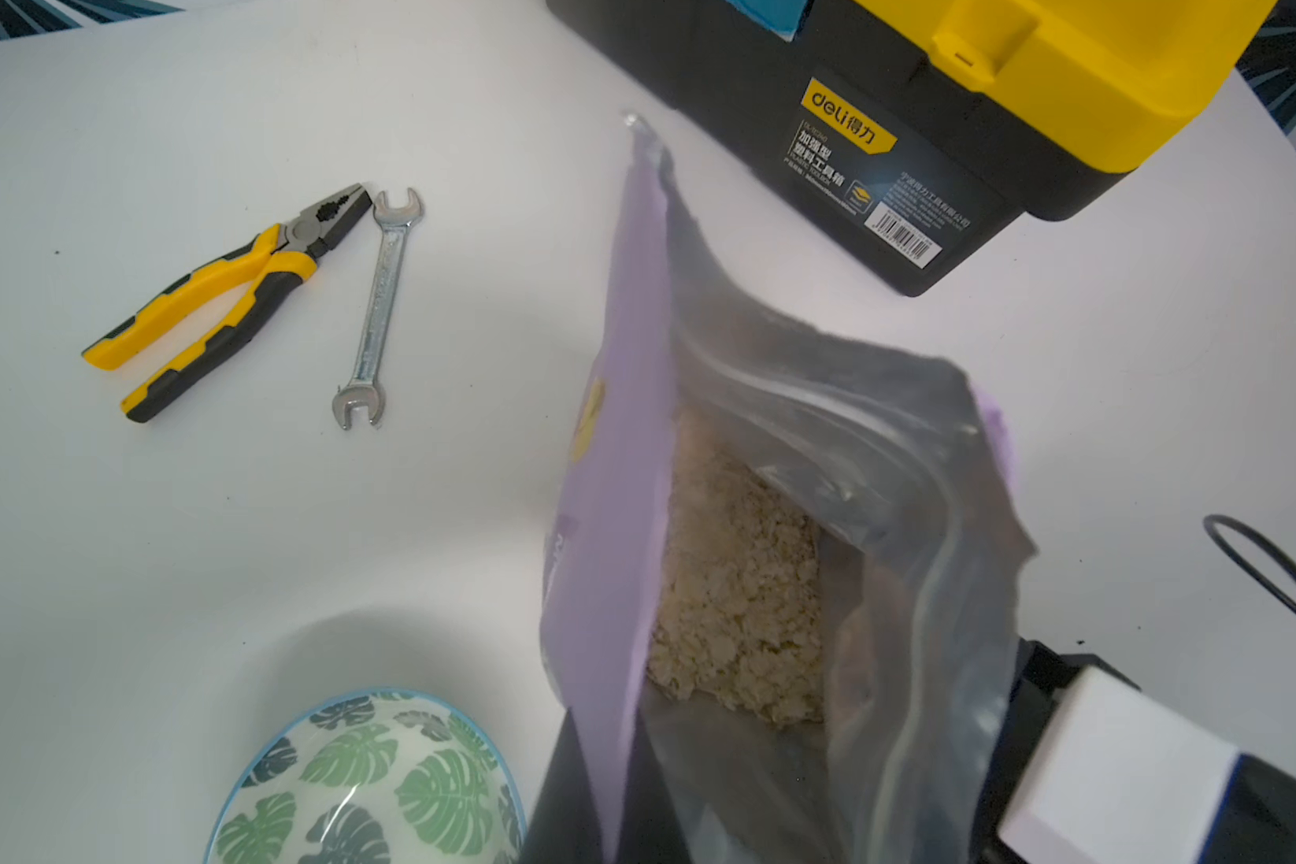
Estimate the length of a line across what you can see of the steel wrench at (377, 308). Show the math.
Physical size ~ 12.6 cm
Edges: (357, 410), (398, 206)
Size in the image = sqrt((398 - 357)**2 + (410 - 206)**2) = 208 px
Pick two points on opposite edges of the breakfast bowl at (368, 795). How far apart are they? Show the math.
Physical size ~ 11.1 cm
Edges: (231, 793), (518, 793)
Size in the image = 518 - 231 = 287 px
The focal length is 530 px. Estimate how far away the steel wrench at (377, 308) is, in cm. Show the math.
Depth = focal length * physical size / size in the image = 530 * 12.6 / 208 = 32.1 cm
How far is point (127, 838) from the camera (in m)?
0.24
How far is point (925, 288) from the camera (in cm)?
32.2
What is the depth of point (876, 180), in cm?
29.3
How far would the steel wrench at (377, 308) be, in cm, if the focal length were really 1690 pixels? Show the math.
Depth = focal length * physical size / size in the image = 1690 * 12.6 / 208 = 102.4 cm
